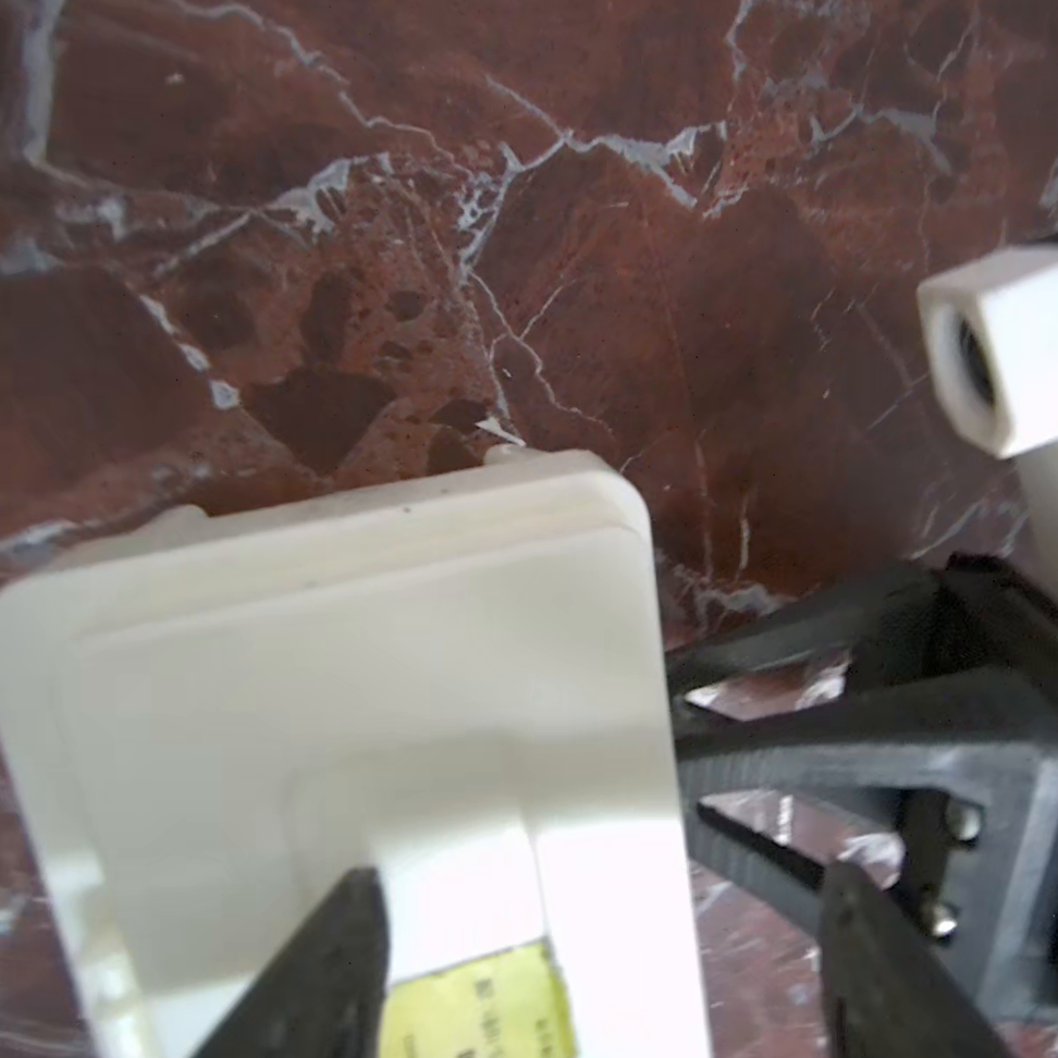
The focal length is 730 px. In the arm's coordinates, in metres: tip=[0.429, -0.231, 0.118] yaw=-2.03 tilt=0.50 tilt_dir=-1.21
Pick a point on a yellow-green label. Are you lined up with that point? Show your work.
Yellow-green label: pixel (477, 1033)
Where the gripper would land: (572, 851)
Offset right in the picture: about -0.014 m
Offset up in the picture: about -0.024 m
Picture right, in the arm's axes = (cos(yaw), sin(yaw)) = (cos(-2.03), sin(-2.03)) = (-0.443, -0.896)
Picture up, in the arm's axes = (-sin(yaw), cos(yaw)) = (0.896, -0.443)
Move = offset right * picture right + offset up * picture up = -0.014 * (-0.443, -0.896) + (-0.024) * (0.896, -0.443) = (-0.015, 0.023) m
Target = tip + move = (0.429, -0.231) + (-0.015, 0.023) = (0.414, -0.208) m
Distance to move = sqrt((-0.015)^2 + 0.023^2) = 0.027 m
Lined up (within 0.02 m)? 0.027 >= 0.02, so no
